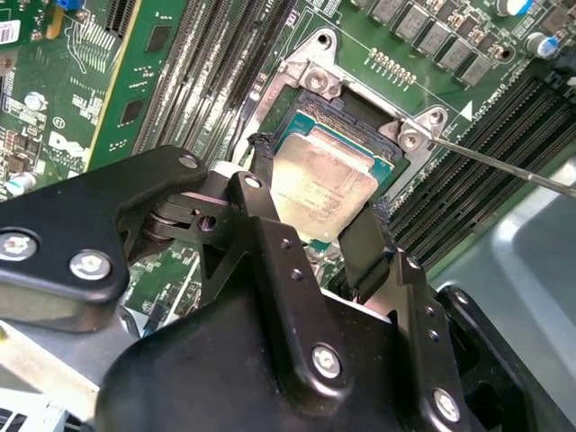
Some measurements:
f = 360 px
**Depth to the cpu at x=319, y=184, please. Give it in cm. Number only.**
14

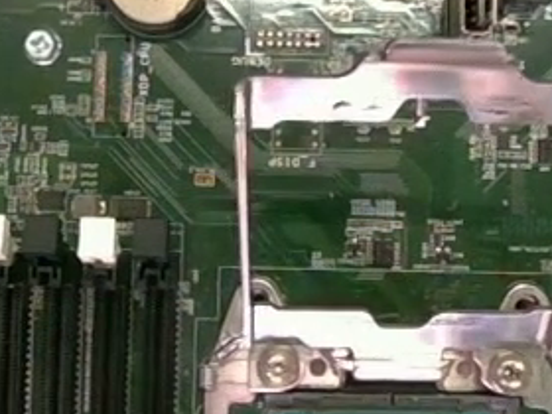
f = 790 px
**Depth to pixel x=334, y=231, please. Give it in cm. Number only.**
16

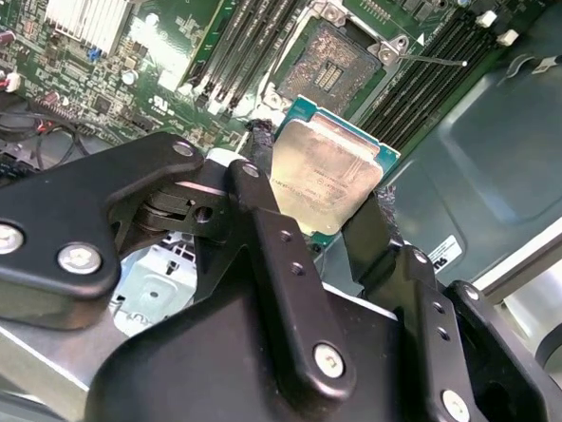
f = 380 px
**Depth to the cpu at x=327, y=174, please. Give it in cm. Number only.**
14

